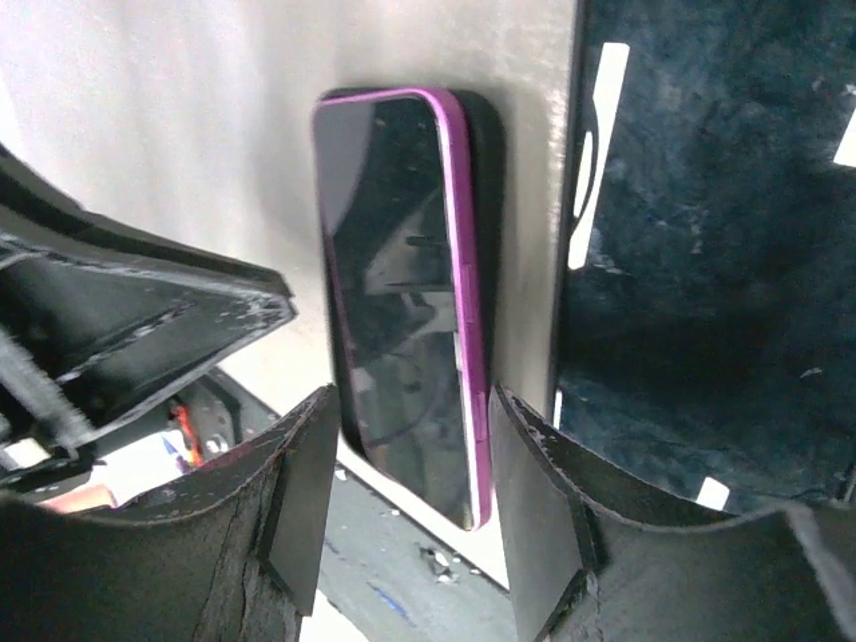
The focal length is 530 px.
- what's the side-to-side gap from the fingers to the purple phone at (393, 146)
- 0.6 cm to the left
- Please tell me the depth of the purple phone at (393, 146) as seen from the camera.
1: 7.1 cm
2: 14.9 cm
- 2
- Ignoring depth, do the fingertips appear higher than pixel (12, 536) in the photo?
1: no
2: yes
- 2
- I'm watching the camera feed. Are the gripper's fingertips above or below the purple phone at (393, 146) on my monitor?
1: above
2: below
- 2
